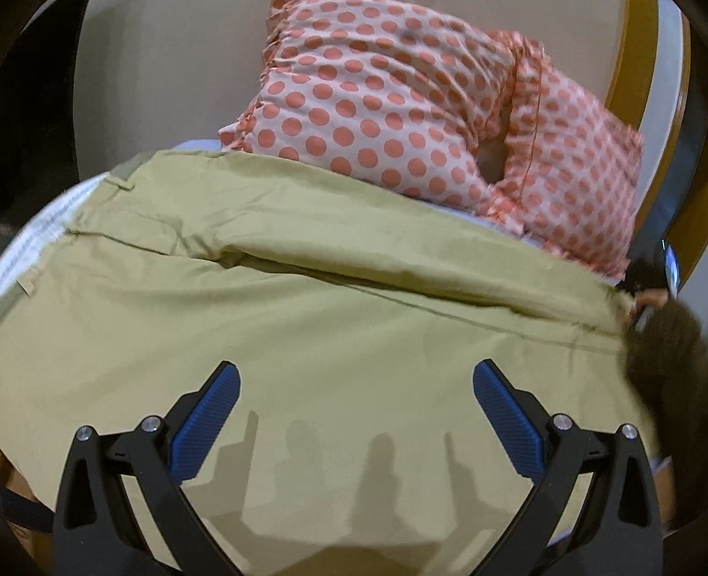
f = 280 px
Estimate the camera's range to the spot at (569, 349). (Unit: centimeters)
23.1
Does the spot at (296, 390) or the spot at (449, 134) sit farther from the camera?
spot at (449, 134)
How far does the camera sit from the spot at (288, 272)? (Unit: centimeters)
21.6
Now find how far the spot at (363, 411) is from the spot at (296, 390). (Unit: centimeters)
3.9
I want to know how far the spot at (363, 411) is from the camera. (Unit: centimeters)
14.9
